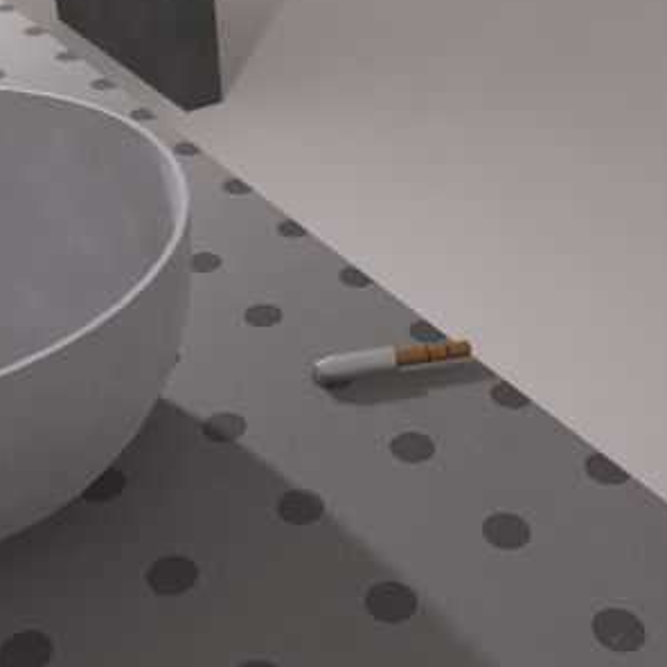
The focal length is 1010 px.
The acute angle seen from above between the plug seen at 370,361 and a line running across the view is 13 deg.
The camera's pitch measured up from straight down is 52 deg.
